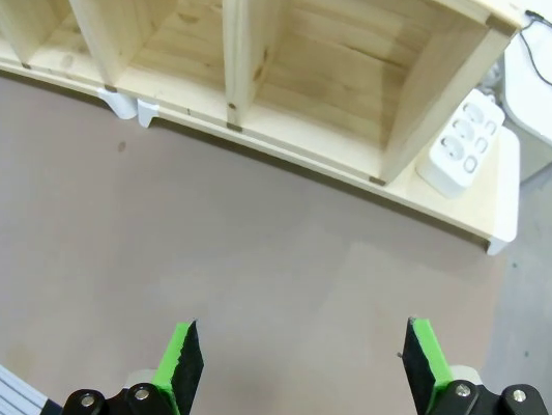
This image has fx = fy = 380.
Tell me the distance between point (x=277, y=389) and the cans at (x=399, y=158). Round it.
no cans in this image
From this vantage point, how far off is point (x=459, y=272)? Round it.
48cm
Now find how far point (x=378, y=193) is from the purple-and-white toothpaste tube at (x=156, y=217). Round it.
purple-and-white toothpaste tube not visible
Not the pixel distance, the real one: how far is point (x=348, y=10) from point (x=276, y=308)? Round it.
39cm
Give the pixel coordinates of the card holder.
no card holder in view
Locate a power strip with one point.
(x=463, y=145)
